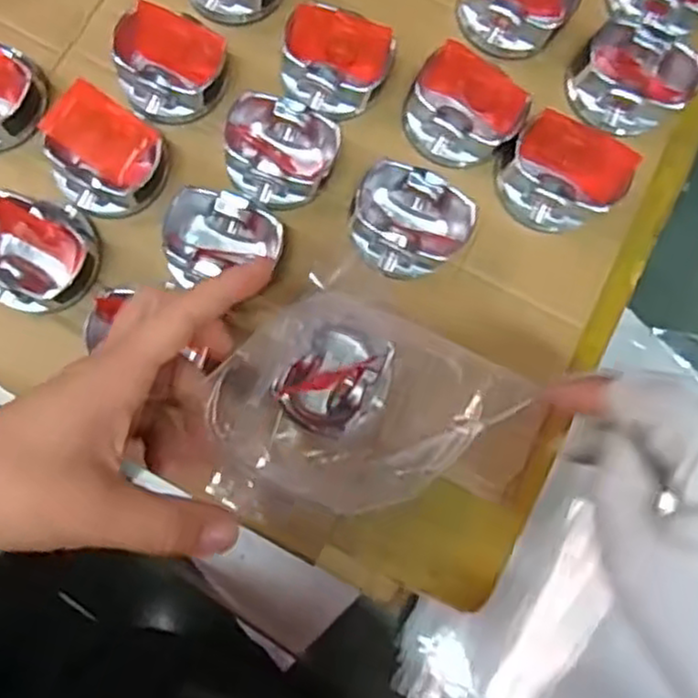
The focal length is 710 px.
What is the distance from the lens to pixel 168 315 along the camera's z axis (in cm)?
28.1

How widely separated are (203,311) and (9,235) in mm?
201

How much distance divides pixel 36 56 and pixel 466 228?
12.03 inches

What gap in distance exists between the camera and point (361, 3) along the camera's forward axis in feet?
1.582

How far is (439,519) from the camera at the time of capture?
1.436 ft

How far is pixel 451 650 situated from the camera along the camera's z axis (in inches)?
19.30

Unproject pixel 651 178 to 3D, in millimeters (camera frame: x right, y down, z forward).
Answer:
(200, -119, 502)

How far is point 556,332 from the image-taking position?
19.17 inches

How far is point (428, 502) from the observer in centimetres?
44.1

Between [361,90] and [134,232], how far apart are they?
0.569 feet

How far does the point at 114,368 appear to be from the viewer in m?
0.272

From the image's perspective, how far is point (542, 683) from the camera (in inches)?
18.94

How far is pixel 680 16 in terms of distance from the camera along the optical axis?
0.480 metres

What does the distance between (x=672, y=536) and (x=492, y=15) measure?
1.151 feet

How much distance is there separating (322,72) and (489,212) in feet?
0.479

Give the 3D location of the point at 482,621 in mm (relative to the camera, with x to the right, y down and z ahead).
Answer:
(79, 166, 491)

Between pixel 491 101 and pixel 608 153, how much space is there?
0.077 metres

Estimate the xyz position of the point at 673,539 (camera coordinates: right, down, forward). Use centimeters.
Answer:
(9.9, 5.7, 25.2)
